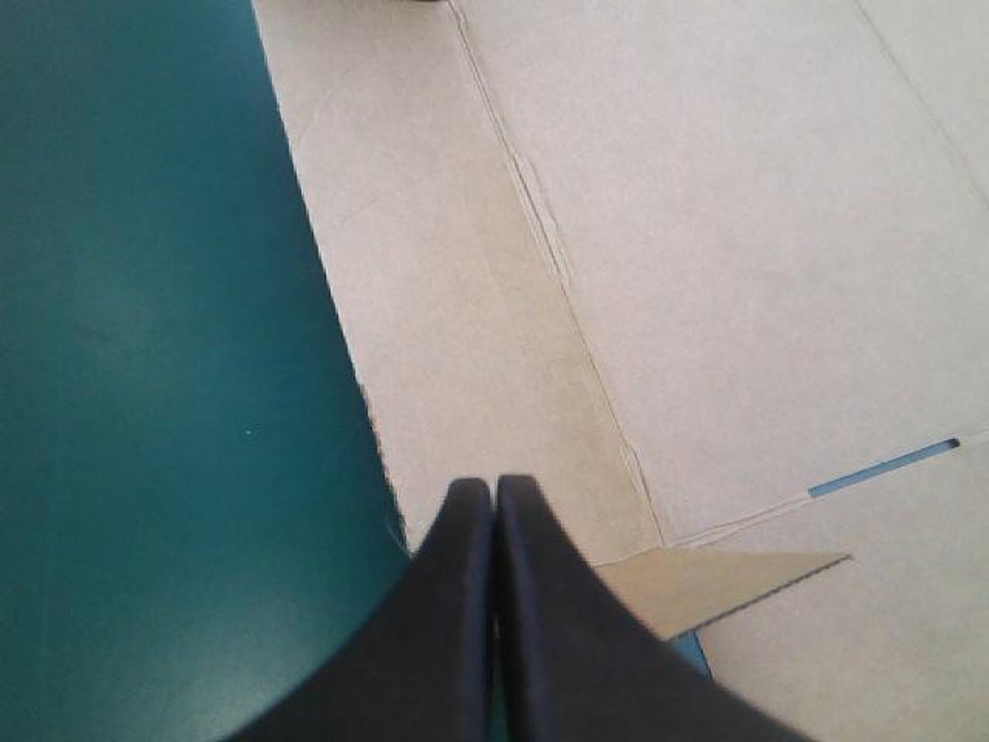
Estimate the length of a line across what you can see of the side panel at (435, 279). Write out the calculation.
True size ≈ 9.1 cm
Endpoints: (337, 310), (539, 248)
Size in pixels = sqrt((539 - 337)^2 + (310 - 248)^2) = 211 px
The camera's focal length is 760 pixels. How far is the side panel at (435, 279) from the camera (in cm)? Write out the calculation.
Depth = focal length * true size / size in pixels = 760 * 9.1 / 211 = 32.8 cm
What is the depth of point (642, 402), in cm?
30.7
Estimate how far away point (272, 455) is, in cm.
30.9
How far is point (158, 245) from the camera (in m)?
0.342
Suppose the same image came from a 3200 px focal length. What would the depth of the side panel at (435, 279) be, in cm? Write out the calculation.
Depth = focal length * true size / size in pixels = 3200 * 9.1 / 211 = 138.0 cm
